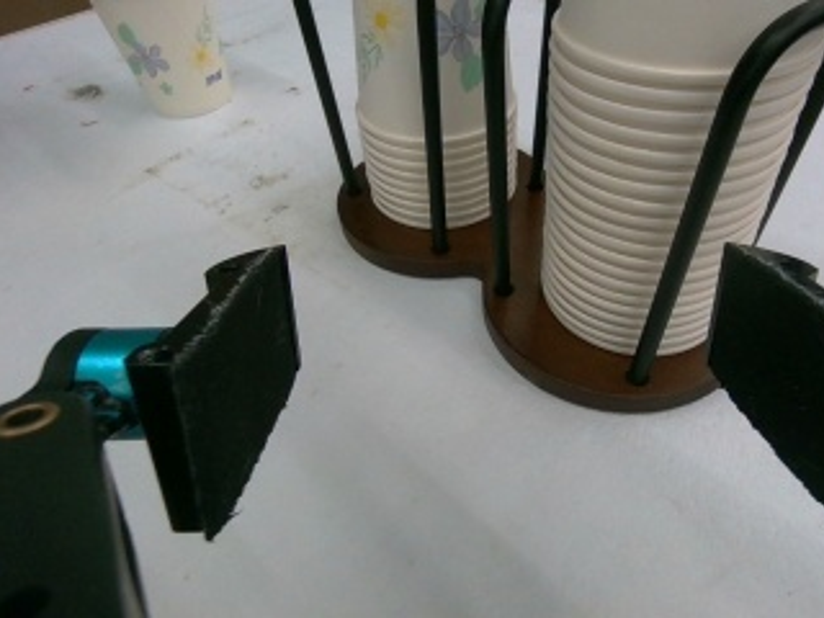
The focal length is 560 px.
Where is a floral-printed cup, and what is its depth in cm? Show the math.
Pixel: (163, 37)
Edge pixels: (127, 63), (216, 37)
Span in the image = √((216 − 127)² + (63 − 37)²) = 93 px
Physical span ≈ 5.8 cm
Distance = focal length × physical span / span in the image = 560 × 5.8 / 93 = 34.9 cm
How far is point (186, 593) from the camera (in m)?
0.163
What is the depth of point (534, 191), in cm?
27.9
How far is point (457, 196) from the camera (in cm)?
24.8
